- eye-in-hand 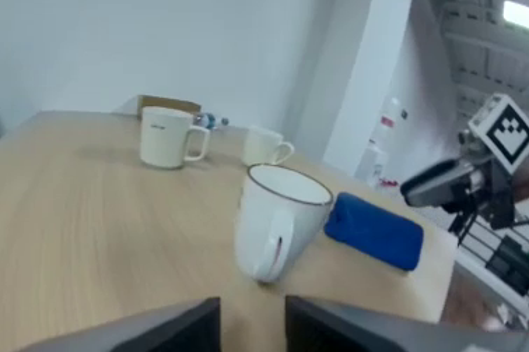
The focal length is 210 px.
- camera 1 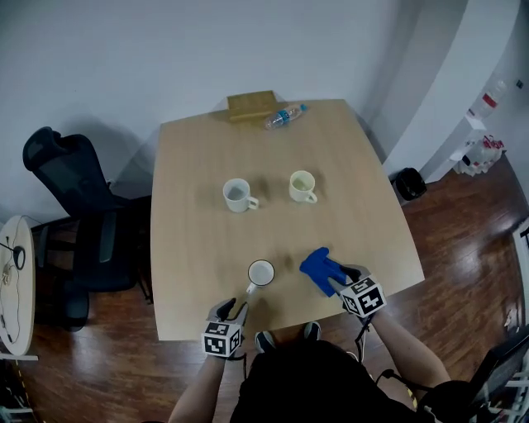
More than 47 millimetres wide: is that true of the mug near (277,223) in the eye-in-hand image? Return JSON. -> {"estimate": true}
